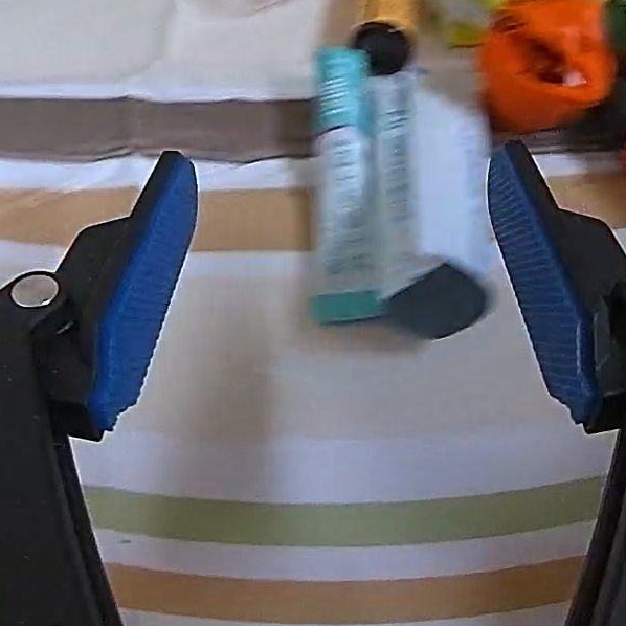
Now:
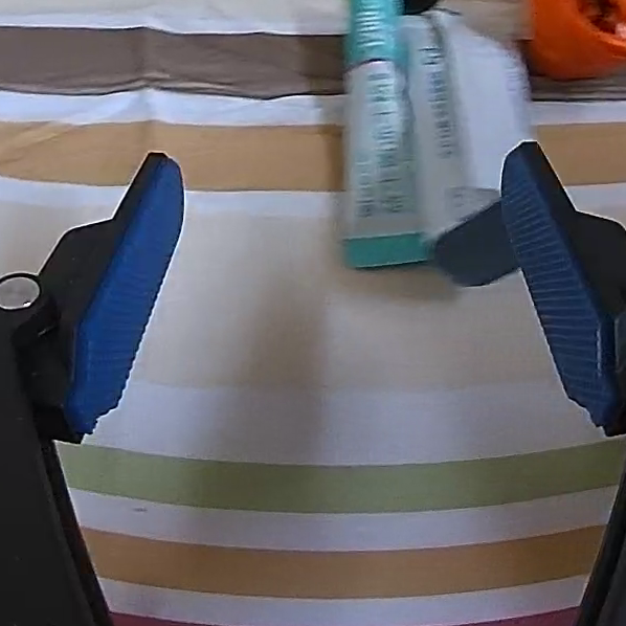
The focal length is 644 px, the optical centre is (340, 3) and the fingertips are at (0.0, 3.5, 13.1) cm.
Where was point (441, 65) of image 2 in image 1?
[403, 128]
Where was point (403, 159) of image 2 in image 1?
[365, 221]
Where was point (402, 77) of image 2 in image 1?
[366, 141]
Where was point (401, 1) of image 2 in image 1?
[367, 65]
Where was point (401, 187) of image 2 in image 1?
[363, 247]
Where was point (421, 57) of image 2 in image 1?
[385, 120]
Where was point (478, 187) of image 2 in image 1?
[428, 251]
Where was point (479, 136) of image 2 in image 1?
[436, 198]
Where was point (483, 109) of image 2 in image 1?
[441, 171]
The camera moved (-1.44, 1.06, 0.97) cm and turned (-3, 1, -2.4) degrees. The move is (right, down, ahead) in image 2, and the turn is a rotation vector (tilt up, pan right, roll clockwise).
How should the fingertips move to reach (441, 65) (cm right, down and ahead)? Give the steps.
In image 1: (403, 128)
Lens distortion: small
Corrected for the turn = (403, 128) rotated by (3, -1, 2.4) degrees = (387, 95)
Disparity in x = 387 − 441 = -54 px
Pixels from centre = 387 − 340 = 47 px
Depth = (focal length × move right − pixels from centre × move ahead) ÷ disparity = (644 × (-1.44) − 47 × 0.97) ÷ (-54) = (-927.36 − 45.59) ÷ (-54) = -972.95 ÷ (-54) = 18.0 cm
Right of the camera = (x − centre x) × depth ÷ focal length = (441 − 340) × 18.0 ÷ 644 = 2.8 cm
Down from the camera = (y − centre y) × depth ÷ focal length = (65 − 3) × 18.0 ÷ 644 = 1.7 cm
From the fingertips = (right, down, depth) − fingertips = (2.8, 1.7, 18.0) − (0.0, 3.5, 13.1) = (2.8, -1.8, 4.9) cm
Between the fingers? no
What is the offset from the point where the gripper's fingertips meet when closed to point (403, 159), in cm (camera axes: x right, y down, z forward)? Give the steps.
In image 1: (365, 221)
Lens distortion: small
Corrected for the turn = (365, 221) rotated by (3, -1, 2.4) degrees = (345, 185)
Disparity in x = 345 − 403 = -58 px
Pixels from centre = 345 − 340 = 5 px
Depth = (focal length × move right − pixels from centre × move ahead) ÷ disparity = (644 × (-1.44) − 5 × 0.97) ÷ (-58) = (-927.36 − 4.85) ÷ (-58) = -932.21 ÷ (-58) = 16.1 cm
Right of the camera = (x − centre x) × depth ÷ focal length = (403 − 340) × 16.1 ÷ 644 = 1.6 cm
Down from the camera = (y − centre y) × depth ÷ focal length = (159 − 3) × 16.1 ÷ 644 = 3.9 cm
From the fingertips = (right, down, depth) − fingertips = (1.6, 3.9, 16.1) − (0.0, 3.5, 13.1) = (1.6, 0.4, 3.0) cm
Between the fingers? no
